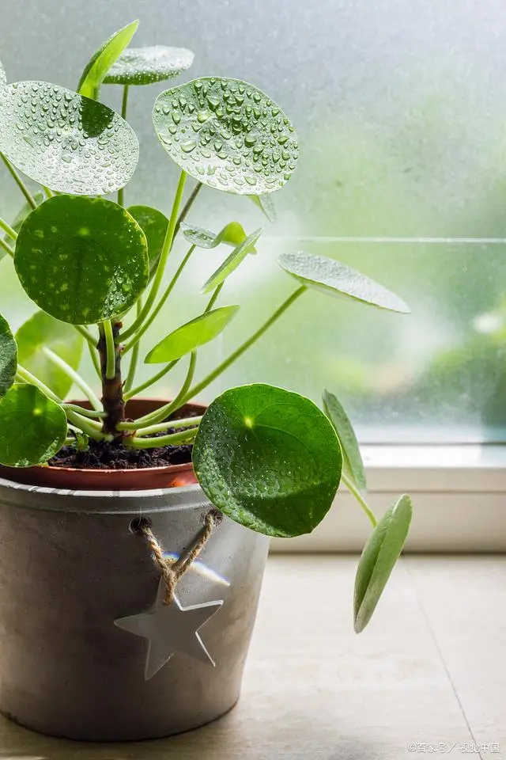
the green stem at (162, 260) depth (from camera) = 60 centimeters
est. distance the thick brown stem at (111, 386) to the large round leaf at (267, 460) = 10 centimeters
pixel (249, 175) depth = 54 centimeters
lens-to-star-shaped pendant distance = 58 centimeters
